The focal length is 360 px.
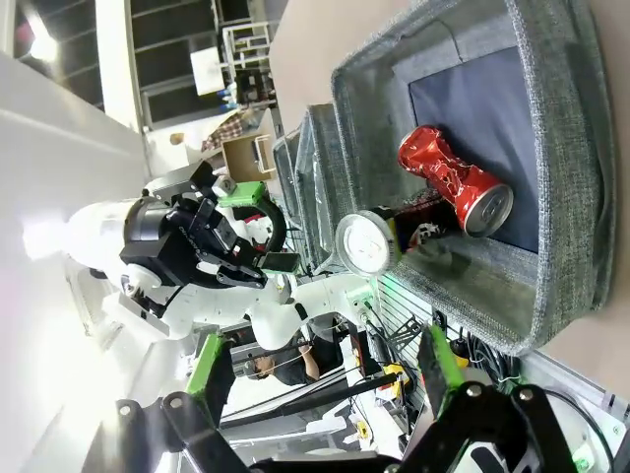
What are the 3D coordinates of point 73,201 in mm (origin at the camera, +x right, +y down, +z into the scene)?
(-2221, -380, 2744)

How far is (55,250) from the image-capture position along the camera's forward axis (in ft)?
7.579

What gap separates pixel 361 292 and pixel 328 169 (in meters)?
0.644

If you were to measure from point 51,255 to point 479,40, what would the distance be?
9.739 ft

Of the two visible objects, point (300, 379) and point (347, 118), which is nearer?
point (347, 118)

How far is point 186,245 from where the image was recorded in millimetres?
348

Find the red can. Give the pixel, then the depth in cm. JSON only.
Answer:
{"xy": [453, 177], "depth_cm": 29.0}

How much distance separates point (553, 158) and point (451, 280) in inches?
6.68

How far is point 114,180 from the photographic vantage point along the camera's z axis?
377.5 cm

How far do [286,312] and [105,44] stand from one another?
5.111 metres

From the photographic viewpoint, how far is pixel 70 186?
273.8 centimetres

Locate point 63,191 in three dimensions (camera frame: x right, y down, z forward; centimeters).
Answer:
(-224.6, -45.7, 261.3)

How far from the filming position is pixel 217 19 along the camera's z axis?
440.0cm

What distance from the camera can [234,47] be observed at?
450.3 centimetres

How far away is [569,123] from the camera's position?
0.156 meters

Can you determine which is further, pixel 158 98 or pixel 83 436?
pixel 158 98

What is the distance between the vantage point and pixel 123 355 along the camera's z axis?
2930 millimetres

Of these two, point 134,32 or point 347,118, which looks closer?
point 347,118
